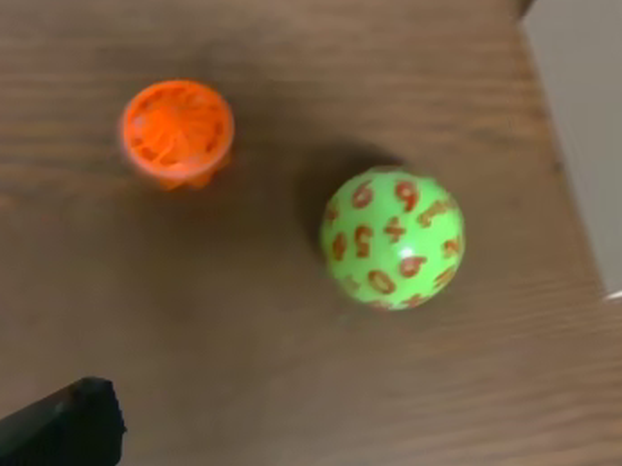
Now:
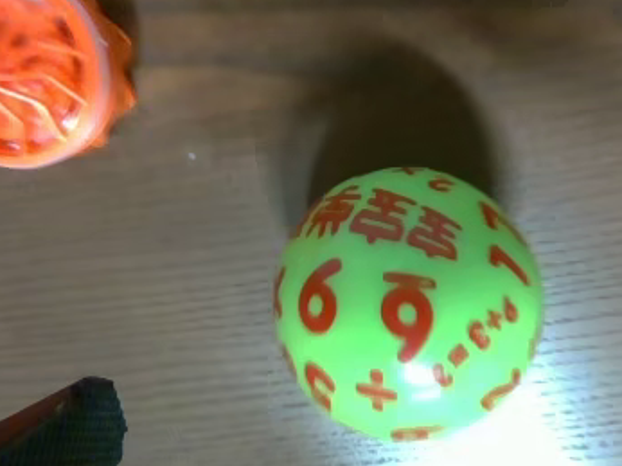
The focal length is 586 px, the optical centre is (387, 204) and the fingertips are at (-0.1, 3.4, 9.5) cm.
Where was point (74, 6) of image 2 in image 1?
[220, 101]
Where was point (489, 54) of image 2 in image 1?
[415, 151]
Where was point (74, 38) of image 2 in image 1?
[219, 112]
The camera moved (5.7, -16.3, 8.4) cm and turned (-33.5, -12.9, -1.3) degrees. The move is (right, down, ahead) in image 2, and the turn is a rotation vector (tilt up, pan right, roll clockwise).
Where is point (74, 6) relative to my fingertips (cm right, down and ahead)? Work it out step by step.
Same point in image 1: (220, 101)
Lens distortion: small
Corrected for the turn = (220, 101) rotated by (33.5, 12.9, 1.3) degrees = (335, -339)
Disparity in y = -339 − 6 = -345 px
Pixels from centre = -339 − 204 = -543 px
Depth = (focal length × move down − pixels from centre × move ahead) ÷ disparity = (586 × (-16.3) − (-543) × 8.4) ÷ (-345) = (-9551.8 − (-4561.2)) ÷ (-345) = -4990.6 ÷ (-345) = 14.5 cm
Right of the camera = (x − centre x) × depth ÷ focal length = (74 − 387) × 14.5 ÷ 586 = -7.7 cm
Down from the camera = (y − centre y) × depth ÷ focal length = (6 − 204) × 14.5 ÷ 586 = -4.9 cm
From the fingertips = (right, down, depth) − fingertips = (-7.7, -4.9, 14.5) − (-0.1, 3.4, 9.5) = (-7.6, -8.3, 5.0) cm
Between the fingers? no
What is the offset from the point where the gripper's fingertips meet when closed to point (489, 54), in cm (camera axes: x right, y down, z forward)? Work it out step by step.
Same point in image 1: (415, 151)
Lens distortion: small
Corrected for the turn = (415, 151) rotated by (33.5, 12.9, 1.3) degrees = (590, -277)
Disparity in y = -277 − 54 = -331 px
Pixels from centre = -277 − 204 = -481 px
Depth = (focal length × move down − pixels from centre × move ahead) ÷ disparity = (586 × (-16.3) − (-481) × 8.4) ÷ (-331) = (-9551.8 − (-4040.4)) ÷ (-331) = -5511.4 ÷ (-331) = 16.7 cm
Right of the camera = (x − centre x) × depth ÷ focal length = (489 − 387) × 16.7 ÷ 586 = 2.9 cm
Down from the camera = (y − centre y) × depth ÷ focal length = (54 − 204) × 16.7 ÷ 586 = -4.3 cm
From the fingertips = (right, down, depth) − fingertips = (2.9, -4.3, 16.7) − (-0.1, 3.4, 9.5) = (3.0, -7.7, 7.2) cm
Between the fingers? no
